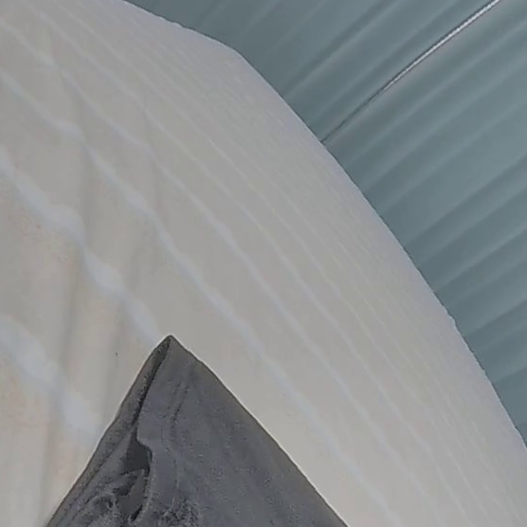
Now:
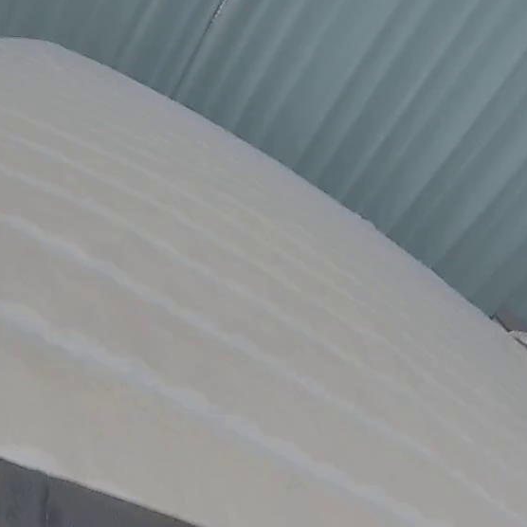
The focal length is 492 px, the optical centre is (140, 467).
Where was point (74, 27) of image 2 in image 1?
[260, 45]
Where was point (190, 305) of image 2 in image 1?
[294, 311]
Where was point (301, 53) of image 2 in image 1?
[451, 148]
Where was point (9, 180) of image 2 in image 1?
[195, 167]
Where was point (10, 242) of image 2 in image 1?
[190, 212]
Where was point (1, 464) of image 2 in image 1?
[169, 339]
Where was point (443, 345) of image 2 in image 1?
[472, 439]
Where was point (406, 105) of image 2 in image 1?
[525, 229]
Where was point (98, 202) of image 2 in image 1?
[250, 210]
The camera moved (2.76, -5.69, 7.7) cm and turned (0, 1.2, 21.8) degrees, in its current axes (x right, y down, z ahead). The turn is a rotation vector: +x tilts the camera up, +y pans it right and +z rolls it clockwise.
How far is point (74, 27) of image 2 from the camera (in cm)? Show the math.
Match in image 1: (260, 45)
Lens distortion: too large to triangulate
Depth by eye ~ 111.3 cm
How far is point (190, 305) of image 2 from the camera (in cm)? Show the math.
Match in image 1: (294, 311)
Lens distortion: too large to triangulate
Depth by eye ~ 28.4 cm
